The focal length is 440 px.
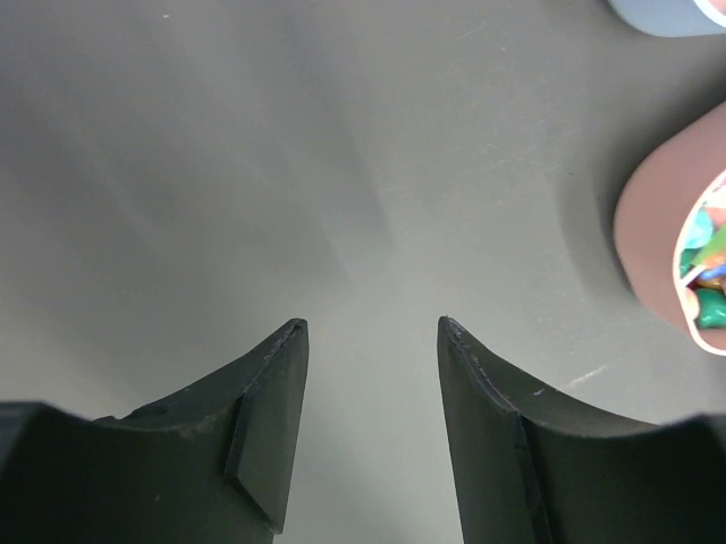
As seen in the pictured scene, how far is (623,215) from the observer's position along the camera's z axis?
0.639ft

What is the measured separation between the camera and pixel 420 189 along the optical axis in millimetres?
183

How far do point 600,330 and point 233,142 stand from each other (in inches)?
8.05

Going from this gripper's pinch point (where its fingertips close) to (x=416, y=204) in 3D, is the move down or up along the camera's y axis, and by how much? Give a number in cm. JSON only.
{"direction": "up", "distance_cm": 4.8}

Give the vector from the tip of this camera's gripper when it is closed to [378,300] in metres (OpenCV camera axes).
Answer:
(0.003, -0.006, 0.051)

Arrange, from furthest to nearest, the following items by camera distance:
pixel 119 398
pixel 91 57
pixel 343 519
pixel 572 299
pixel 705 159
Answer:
pixel 343 519
pixel 572 299
pixel 119 398
pixel 705 159
pixel 91 57

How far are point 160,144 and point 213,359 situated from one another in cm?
9.3

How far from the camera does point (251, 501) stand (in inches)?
3.30

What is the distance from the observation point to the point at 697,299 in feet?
0.67

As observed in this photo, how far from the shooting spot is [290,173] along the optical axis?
17.0 cm

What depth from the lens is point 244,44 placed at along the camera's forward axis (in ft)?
0.49

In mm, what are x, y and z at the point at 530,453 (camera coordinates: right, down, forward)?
(22, 25, 61)

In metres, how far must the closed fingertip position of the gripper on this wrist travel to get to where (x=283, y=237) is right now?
0.06

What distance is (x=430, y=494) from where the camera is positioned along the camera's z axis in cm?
26.2

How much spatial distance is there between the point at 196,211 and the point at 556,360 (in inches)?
7.64

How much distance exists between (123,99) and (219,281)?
7.4 centimetres

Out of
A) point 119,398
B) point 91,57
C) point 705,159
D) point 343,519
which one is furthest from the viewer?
point 343,519

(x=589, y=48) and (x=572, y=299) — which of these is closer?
(x=589, y=48)

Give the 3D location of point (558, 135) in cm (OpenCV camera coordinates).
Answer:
(8.0, -5.8, 18.5)

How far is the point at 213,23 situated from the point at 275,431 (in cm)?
13.0

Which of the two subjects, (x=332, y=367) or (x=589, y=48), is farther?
(x=332, y=367)

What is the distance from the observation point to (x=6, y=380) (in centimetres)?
18.1

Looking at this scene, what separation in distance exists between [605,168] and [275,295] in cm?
15.6

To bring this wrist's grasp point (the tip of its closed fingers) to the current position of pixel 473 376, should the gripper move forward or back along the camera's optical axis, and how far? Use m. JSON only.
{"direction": "back", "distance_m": 0.053}

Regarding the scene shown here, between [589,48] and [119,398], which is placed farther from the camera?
[119,398]

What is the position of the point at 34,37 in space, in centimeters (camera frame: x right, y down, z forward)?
(-10.4, -7.3, 13.7)

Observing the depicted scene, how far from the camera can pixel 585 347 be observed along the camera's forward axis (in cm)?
23.8
